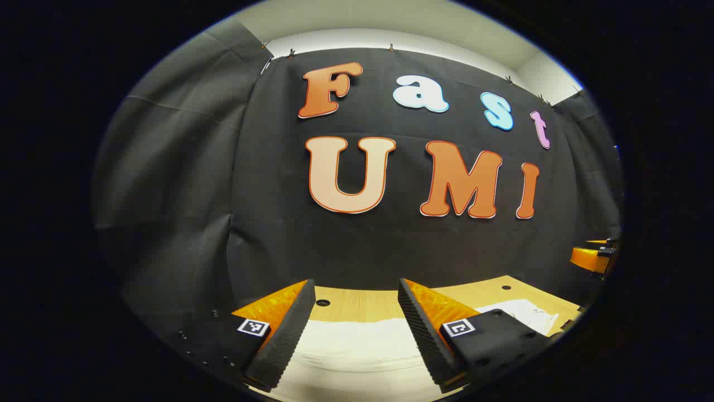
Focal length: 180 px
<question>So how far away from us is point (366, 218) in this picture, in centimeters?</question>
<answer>That's 64.6 centimeters.</answer>
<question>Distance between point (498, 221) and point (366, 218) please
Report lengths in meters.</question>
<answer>Around 0.603 meters.</answer>
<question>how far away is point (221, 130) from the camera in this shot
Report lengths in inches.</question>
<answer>19.7 inches.</answer>
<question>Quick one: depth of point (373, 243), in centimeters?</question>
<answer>I'd say 65.4 centimeters.</answer>
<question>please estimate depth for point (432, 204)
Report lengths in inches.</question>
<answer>It's 24.1 inches away.</answer>
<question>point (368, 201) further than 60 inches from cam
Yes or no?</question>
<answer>No.</answer>
